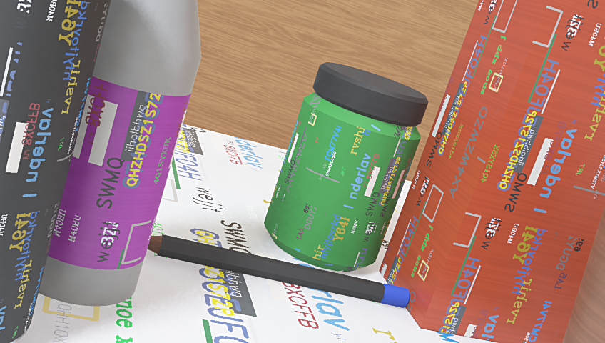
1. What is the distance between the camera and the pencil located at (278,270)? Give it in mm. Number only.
349
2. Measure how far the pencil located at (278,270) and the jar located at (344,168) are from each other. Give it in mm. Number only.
59
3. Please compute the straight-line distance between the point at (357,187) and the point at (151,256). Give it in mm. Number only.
103
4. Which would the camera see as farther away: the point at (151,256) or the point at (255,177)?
point at (255,177)
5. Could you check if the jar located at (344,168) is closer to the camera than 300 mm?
no
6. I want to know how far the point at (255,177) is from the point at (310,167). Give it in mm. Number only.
134
